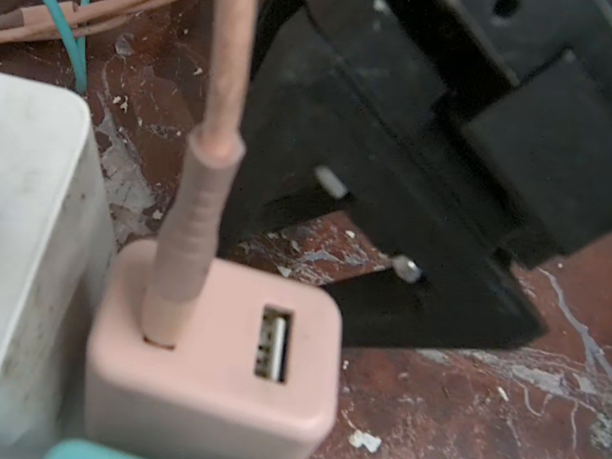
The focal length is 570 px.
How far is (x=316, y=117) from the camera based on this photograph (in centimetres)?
9.1

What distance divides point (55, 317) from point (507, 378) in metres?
0.150

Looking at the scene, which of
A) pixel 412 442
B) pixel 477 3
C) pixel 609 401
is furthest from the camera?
pixel 609 401

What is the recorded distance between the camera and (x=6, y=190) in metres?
0.084

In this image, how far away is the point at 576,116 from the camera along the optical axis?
8.6 cm

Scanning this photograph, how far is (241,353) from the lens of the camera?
91mm

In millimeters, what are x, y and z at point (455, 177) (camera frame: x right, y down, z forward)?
(22, -8, 98)

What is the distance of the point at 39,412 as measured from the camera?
9.7 cm

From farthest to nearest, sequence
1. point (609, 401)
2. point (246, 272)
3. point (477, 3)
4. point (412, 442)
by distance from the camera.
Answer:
point (609, 401) → point (412, 442) → point (246, 272) → point (477, 3)

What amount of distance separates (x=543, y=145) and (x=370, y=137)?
22 mm

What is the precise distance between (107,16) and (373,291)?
150 mm

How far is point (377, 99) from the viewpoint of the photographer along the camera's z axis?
8.9 centimetres

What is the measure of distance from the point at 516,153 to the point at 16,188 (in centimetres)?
7.5

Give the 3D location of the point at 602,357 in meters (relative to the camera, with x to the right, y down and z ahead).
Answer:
(0.089, 0.037, 0.214)

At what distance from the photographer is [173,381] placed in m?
0.085

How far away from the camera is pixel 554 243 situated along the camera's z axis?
0.097 metres

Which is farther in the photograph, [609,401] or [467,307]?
[609,401]

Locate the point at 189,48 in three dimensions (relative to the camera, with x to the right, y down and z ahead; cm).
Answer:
(-4.8, -7.0, 22.6)

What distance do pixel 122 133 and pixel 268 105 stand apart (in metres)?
0.123

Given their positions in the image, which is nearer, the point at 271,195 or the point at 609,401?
the point at 271,195

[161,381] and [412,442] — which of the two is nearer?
[161,381]

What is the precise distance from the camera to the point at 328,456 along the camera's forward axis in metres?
0.172
